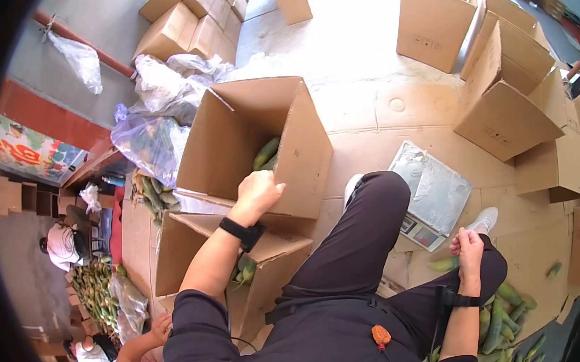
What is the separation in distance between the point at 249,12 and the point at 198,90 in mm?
1110

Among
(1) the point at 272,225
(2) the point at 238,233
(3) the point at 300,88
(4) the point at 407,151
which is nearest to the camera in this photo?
(2) the point at 238,233

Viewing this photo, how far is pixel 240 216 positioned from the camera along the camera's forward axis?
1.159 ft

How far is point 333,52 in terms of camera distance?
41.28 inches

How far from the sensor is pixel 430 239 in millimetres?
666

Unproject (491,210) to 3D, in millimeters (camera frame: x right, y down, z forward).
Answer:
(841, 128, 606)

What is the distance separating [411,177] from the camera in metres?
0.689

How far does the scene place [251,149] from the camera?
899 mm

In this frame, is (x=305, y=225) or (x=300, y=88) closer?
(x=300, y=88)

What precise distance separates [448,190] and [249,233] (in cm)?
69.4

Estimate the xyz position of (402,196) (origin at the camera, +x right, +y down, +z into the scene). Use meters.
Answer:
(0.228, 0.033, 0.394)

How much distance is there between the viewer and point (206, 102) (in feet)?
1.945

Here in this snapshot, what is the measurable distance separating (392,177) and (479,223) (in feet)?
1.839

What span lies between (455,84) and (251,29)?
1427mm

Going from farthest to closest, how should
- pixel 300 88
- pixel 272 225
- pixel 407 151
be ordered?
pixel 272 225, pixel 407 151, pixel 300 88

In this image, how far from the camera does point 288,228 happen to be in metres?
0.865

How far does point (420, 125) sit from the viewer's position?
2.678ft

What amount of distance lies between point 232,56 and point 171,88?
635 millimetres

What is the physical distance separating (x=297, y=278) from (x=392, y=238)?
230mm

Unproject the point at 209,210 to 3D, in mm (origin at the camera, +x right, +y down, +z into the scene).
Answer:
(-361, 131, 902)

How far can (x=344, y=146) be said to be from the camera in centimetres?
91.1

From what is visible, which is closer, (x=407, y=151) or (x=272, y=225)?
(x=407, y=151)

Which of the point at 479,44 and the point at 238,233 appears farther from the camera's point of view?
the point at 479,44
